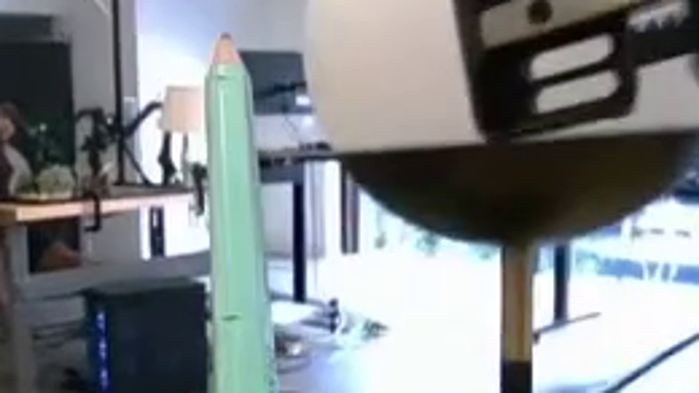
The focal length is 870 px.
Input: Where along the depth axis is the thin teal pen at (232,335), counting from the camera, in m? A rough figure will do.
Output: 0.1 m.
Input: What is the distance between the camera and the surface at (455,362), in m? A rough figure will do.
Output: 4.0 m.
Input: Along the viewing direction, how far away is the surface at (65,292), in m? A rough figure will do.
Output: 3.3 m.
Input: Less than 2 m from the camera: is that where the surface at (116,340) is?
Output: No.
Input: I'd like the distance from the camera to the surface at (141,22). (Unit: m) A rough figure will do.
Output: 4.3 m.
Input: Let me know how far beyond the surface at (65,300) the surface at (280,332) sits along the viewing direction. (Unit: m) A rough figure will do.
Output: 1.0 m.
